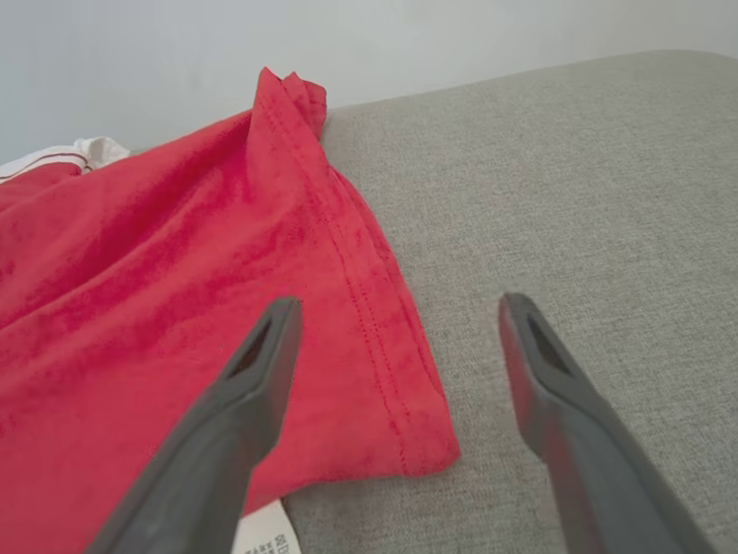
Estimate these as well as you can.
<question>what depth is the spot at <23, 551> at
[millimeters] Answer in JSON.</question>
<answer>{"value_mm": 155}</answer>
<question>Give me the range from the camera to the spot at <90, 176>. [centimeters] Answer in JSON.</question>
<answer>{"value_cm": 26.5}</answer>
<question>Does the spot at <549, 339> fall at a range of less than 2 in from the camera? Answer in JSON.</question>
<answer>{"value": false}</answer>
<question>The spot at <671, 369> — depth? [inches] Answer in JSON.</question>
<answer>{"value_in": 6.2}</answer>
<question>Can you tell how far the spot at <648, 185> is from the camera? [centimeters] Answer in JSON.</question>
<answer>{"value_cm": 23.4}</answer>
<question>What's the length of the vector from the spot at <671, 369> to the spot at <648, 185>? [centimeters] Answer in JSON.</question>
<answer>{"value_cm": 11.5}</answer>
